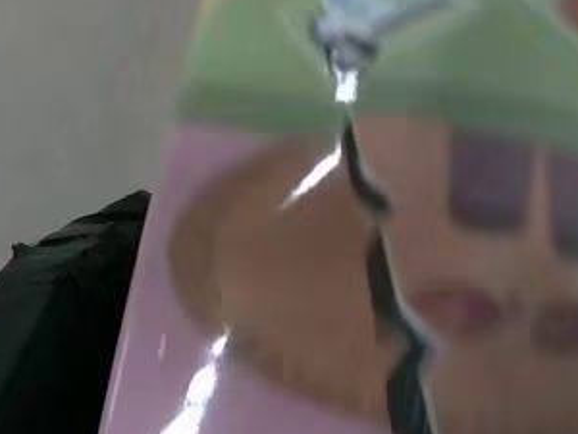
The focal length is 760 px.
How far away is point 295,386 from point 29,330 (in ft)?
0.08

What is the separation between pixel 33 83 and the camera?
0.378ft

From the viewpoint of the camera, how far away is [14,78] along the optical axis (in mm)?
115

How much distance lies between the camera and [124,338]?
0.06m

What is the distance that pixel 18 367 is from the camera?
64mm

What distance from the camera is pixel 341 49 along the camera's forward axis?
0.06 metres

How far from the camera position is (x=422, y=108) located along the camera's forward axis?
0.194ft

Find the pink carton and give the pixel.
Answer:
(501, 280)

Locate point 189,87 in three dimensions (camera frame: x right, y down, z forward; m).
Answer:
(-0.008, -0.011, 0.063)

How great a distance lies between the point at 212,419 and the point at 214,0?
34mm

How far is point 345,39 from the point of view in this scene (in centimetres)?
6.1

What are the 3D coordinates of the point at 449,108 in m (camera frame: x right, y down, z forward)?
(0.013, -0.009, 0.059)

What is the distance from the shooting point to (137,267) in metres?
0.06

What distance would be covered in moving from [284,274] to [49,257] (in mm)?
26
